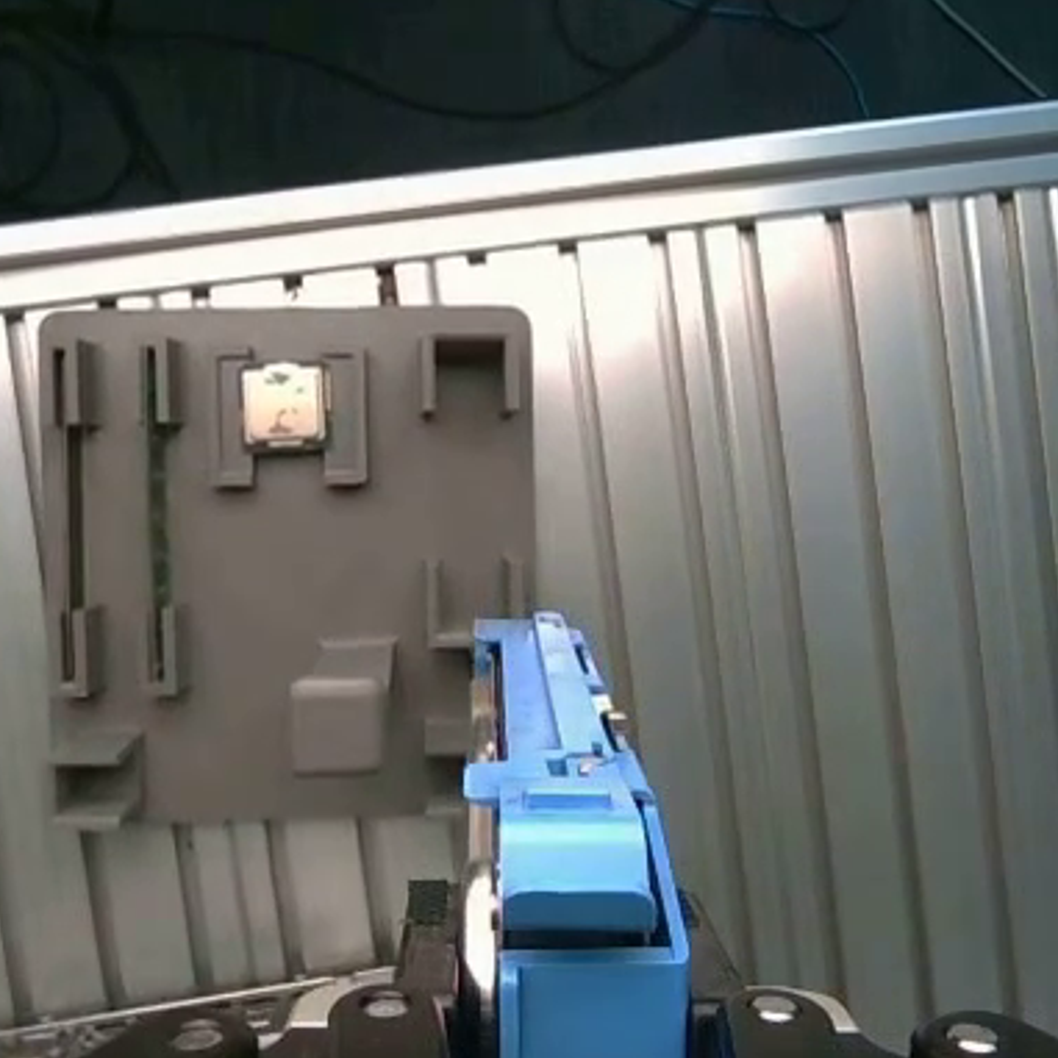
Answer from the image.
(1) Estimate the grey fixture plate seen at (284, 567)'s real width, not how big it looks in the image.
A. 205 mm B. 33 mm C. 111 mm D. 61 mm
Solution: A.
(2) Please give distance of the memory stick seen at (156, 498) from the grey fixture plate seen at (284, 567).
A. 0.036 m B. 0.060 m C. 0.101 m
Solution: B.
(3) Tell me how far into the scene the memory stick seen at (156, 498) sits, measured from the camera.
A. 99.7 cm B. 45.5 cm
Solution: B.
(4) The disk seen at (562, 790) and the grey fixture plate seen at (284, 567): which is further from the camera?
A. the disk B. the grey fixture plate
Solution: B.
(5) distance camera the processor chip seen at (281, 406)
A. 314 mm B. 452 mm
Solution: B.
